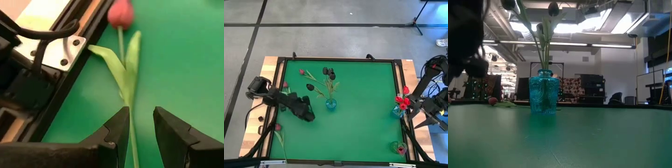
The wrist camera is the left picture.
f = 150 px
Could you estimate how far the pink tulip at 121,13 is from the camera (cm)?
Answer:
20.8
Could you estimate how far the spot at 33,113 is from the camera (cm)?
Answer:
17.0
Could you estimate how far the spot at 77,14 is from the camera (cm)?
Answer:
24.0
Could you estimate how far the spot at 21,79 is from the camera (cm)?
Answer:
14.4
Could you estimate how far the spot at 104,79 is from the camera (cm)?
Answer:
20.1
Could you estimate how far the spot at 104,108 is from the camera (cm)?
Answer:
18.3
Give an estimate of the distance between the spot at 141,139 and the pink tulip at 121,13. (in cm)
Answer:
16.6
